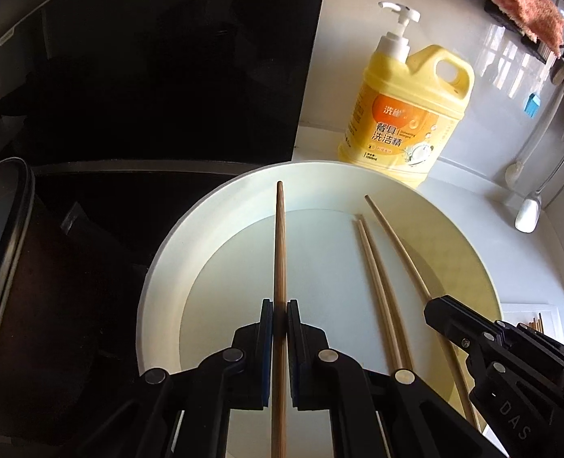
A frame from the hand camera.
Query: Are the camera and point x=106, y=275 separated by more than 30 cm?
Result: no
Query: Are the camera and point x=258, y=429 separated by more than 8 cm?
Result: yes
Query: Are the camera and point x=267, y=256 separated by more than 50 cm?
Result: no
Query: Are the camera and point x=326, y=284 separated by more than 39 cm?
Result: no
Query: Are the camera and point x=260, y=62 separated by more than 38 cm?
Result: no
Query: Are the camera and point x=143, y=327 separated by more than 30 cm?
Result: no
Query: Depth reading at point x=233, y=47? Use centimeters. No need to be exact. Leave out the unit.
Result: 19
